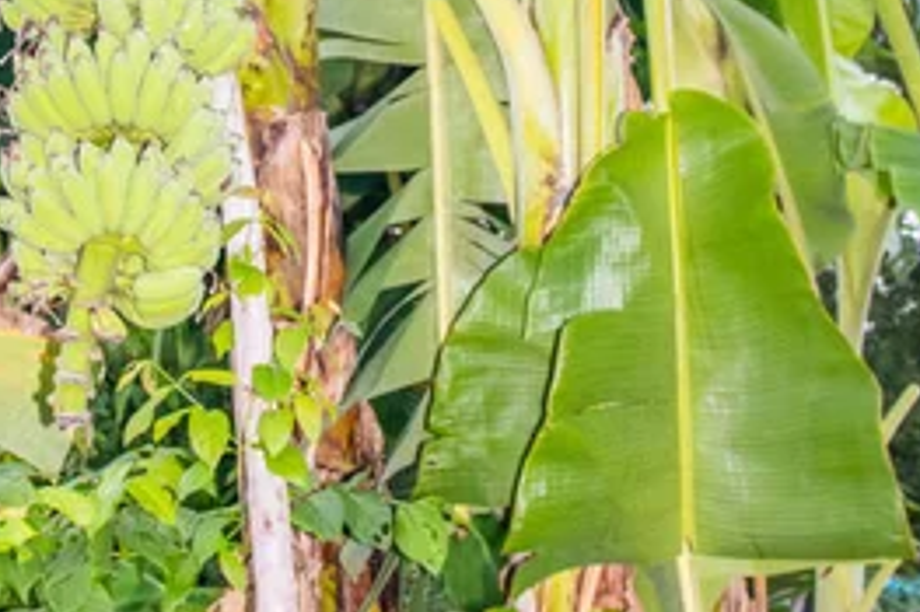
Please report the distance between the lens and the green banana near (124, 57). Roughly is fine. Tell me briefly.
The green banana near (124, 57) sits about 6 feet away.
In the actual world, the large green banana leaf near (666, 372) is how far from the green banana near (124, 57)? Roughly is fine. Tell me briefly.
About 2 feet.
So how far away from us is the large green banana leaf near (666, 372) in this picture? Roughly is fine. Tell me briefly.
The depth is 6 feet.
